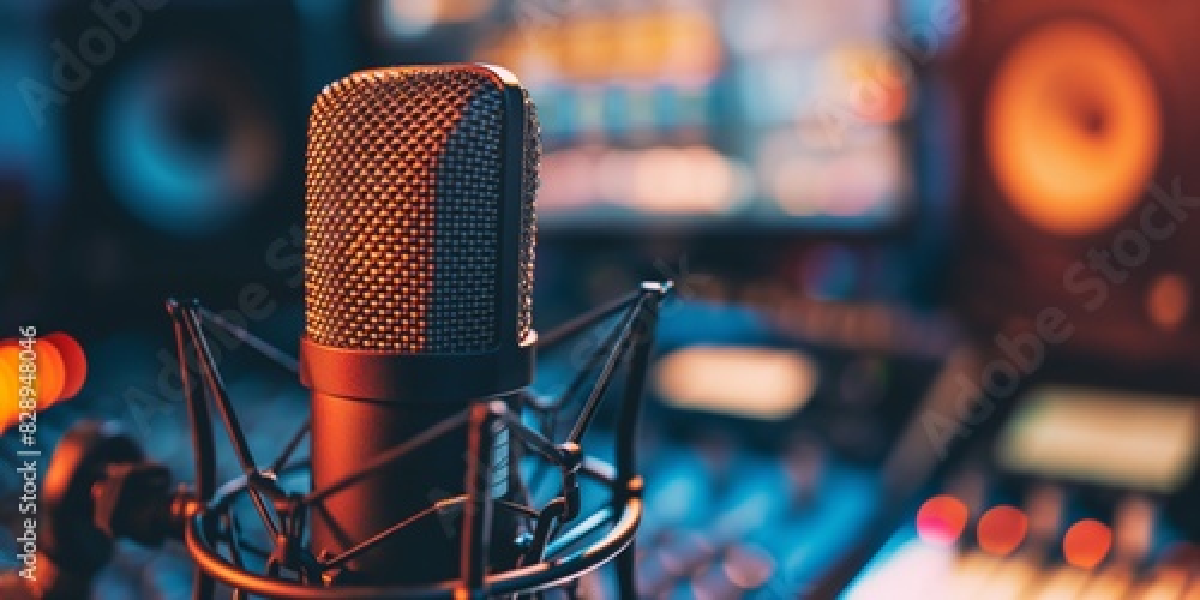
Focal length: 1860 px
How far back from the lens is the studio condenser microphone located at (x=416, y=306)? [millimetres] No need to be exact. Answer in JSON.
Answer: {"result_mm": 434}
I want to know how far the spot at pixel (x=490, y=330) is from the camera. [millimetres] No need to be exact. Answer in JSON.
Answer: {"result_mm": 440}
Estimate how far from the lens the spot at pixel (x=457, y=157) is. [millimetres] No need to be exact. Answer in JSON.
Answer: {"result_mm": 430}
